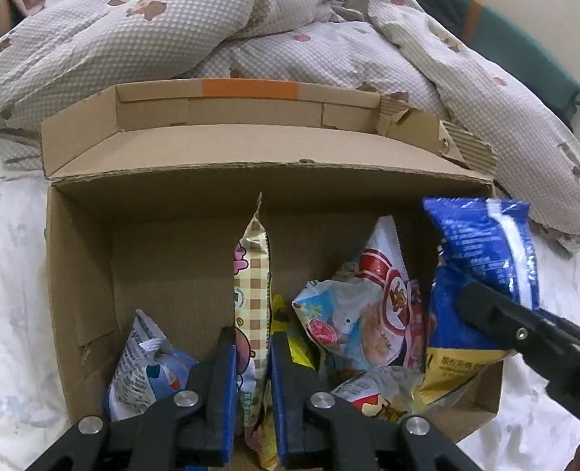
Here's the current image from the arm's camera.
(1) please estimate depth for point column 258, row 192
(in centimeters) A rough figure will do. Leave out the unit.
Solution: 18
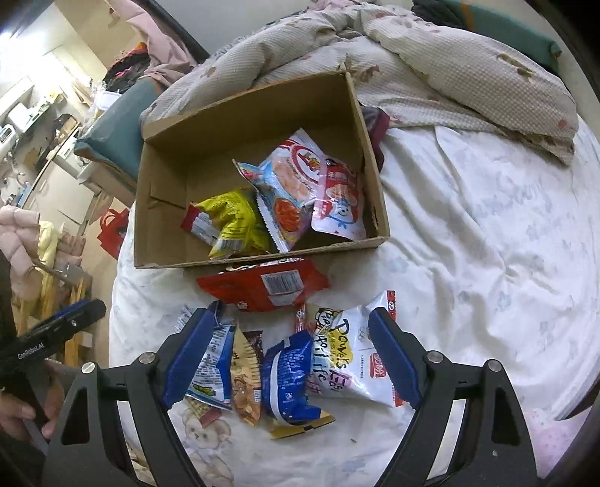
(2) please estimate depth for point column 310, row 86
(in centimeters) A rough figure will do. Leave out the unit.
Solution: 21
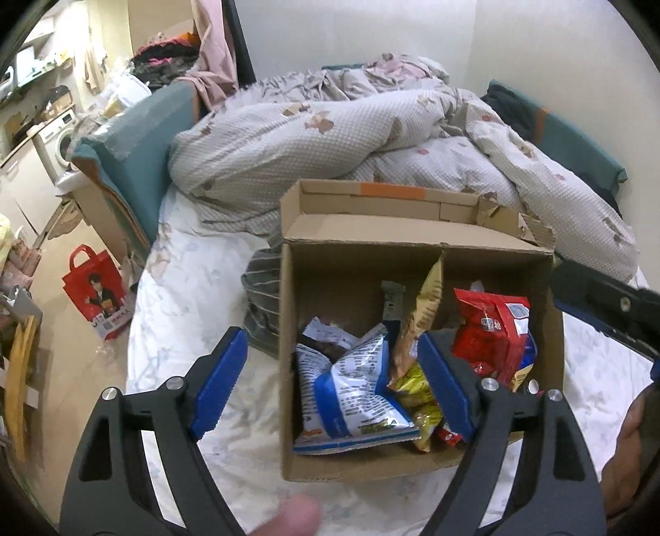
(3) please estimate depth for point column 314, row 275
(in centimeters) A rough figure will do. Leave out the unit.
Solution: 27
